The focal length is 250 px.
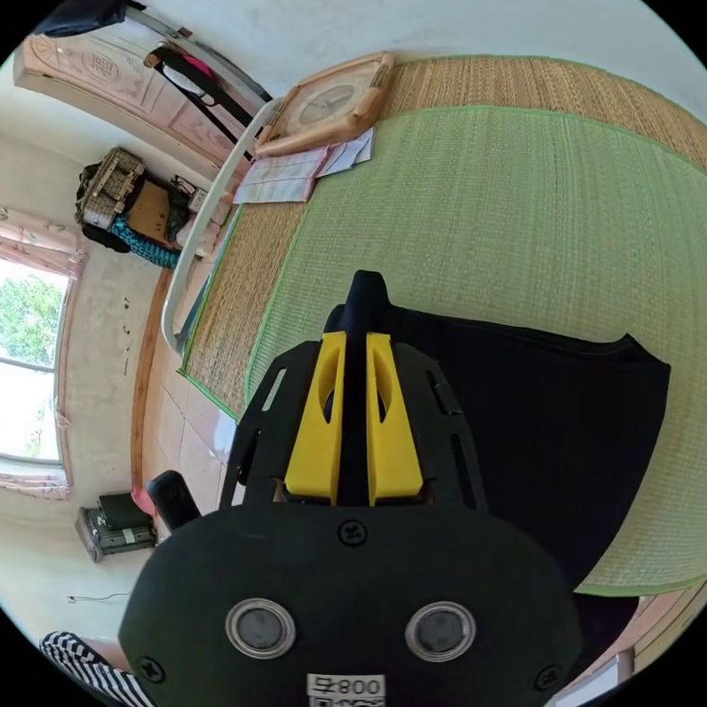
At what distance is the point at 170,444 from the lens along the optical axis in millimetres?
2137

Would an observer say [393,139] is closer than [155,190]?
Yes

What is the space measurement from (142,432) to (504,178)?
13.783ft

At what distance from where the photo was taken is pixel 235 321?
24.19 inches

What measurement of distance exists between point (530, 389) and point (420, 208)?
1.179 feet

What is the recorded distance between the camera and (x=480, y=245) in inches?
13.71

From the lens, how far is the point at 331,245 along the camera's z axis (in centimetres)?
49.7

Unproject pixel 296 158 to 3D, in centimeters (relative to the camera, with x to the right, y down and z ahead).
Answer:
(-17.1, -57.1, 58.8)

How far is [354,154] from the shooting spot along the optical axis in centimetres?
49.3

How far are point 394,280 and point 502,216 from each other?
0.718 ft

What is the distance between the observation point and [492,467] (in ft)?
0.924

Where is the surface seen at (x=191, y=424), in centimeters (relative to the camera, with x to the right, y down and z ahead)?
(-145.1, 65.3, 192.0)

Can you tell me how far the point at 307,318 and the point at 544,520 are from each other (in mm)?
528

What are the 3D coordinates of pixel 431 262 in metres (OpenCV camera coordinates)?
(0.131, -0.151, 0.389)

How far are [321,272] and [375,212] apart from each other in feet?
0.546

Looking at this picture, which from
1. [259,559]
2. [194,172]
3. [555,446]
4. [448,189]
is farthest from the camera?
[194,172]

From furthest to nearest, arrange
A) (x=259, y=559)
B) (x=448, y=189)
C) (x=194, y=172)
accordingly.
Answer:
1. (x=194, y=172)
2. (x=448, y=189)
3. (x=259, y=559)

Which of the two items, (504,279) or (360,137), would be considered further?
(360,137)

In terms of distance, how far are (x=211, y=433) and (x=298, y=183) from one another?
6.157 feet

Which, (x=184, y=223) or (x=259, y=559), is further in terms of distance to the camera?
(x=184, y=223)

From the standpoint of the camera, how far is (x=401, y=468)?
66mm

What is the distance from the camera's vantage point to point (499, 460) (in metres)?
0.279

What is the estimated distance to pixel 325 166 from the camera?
532 mm
